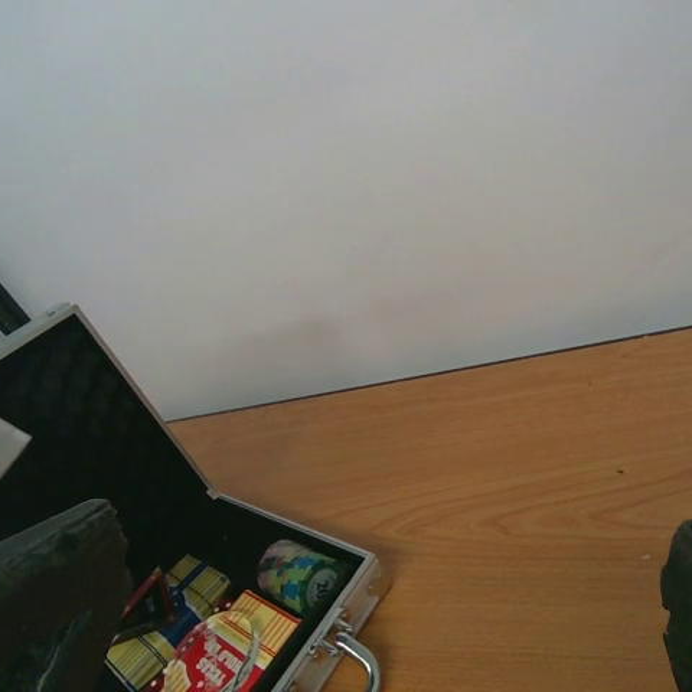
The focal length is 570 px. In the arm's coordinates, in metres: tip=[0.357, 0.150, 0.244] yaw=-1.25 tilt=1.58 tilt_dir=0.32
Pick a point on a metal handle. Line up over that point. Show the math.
Metal handle: at (349, 645)
Where the gripper would land: below the picture
Error right in the picture ≈ -0.122 m
Error up in the picture ≈ 0.145 m
Picture right, in the arm's axes = (cos(yaw), sin(yaw)) = (cos(-1.25), sin(-1.25)) = (0.315, -0.949)
Picture up, in the arm's axes = (-sin(yaw), cos(yaw)) = (0.949, 0.315)
Move = error right · picture right + error up · picture up = -0.122 · (0.315, -0.949) + 0.145 · (0.949, 0.315) = (0.099, 0.161) m
Goal = tip + move = (0.357, 0.150) + (0.099, 0.161) = (0.456, 0.311) m
Distance to move = √(0.099² + 0.161²) = 0.189 m
Lined up before moving (within 0.02 m)? 0.189 ≥ 0.02, so no
